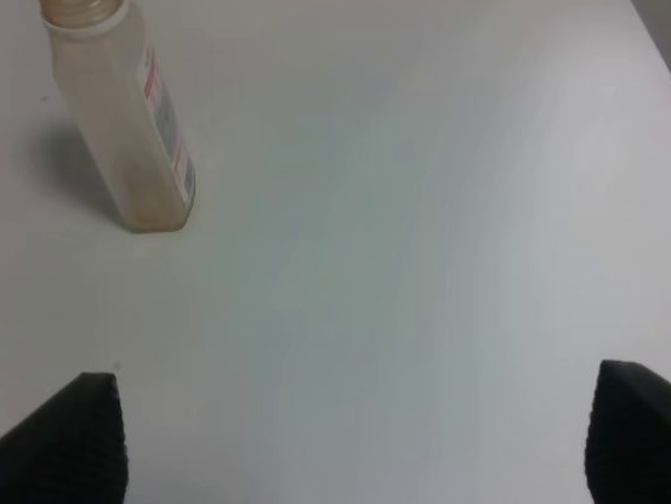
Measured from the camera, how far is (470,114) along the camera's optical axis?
1.505 feet

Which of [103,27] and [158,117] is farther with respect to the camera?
[158,117]

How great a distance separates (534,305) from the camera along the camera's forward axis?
0.371 meters

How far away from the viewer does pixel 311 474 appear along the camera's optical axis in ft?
1.061

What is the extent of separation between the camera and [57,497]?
0.301 feet

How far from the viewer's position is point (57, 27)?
31.1 centimetres

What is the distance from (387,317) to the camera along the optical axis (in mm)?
371

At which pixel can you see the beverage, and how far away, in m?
(157, 210), 0.399 m

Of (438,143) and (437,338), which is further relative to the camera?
(438,143)

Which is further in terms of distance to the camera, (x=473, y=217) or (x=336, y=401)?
(x=473, y=217)

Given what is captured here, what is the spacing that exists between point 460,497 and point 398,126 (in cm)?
23.1

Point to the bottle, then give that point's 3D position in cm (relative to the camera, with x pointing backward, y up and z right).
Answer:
(120, 118), at (-34.5, 6.3, -10.1)

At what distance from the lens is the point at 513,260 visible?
38.8 centimetres

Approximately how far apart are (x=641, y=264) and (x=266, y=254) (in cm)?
19.7

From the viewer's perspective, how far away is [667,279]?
37.6 centimetres

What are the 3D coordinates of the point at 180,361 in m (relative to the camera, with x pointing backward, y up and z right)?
(-0.362, -0.054, -0.077)

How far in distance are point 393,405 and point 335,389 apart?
2.9 cm

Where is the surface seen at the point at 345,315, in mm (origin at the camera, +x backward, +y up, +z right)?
(-373, -32, 5)

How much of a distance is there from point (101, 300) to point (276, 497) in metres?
0.144
